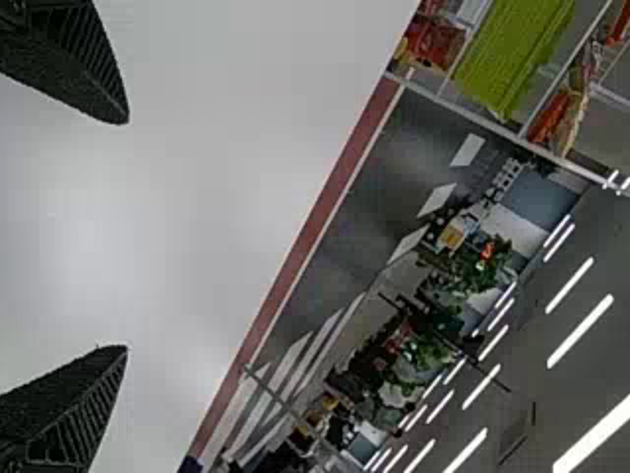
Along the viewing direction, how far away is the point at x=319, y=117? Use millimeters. 454 millimeters
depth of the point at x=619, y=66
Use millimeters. 1678 millimeters
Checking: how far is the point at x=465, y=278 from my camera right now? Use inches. 338.4 inches
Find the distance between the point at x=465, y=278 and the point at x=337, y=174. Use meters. 6.412 meters
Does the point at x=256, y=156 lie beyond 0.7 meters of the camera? No
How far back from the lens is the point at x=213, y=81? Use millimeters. 296 millimeters
